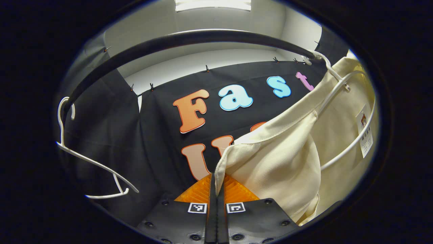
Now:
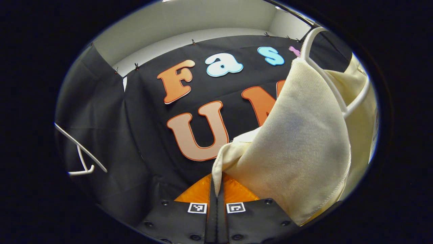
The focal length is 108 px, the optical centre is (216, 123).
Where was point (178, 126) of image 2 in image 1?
[191, 154]
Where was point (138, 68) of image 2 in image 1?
[153, 90]
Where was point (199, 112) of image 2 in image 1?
[212, 144]
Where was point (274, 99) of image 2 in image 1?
hidden
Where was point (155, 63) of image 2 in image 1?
[170, 87]
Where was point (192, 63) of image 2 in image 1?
[207, 93]
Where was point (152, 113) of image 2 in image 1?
[167, 138]
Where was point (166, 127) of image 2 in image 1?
[181, 154]
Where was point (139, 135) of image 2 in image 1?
[153, 156]
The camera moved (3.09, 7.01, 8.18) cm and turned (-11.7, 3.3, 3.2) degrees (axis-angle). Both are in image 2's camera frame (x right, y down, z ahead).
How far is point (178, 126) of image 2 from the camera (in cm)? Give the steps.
In image 1: (191, 154)
Lens distortion: too large to triangulate
Depth by eye ≈ 57.2 cm
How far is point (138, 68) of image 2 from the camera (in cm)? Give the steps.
In image 1: (153, 90)
Lens distortion: too large to triangulate
Depth by eye ≈ 69.5 cm
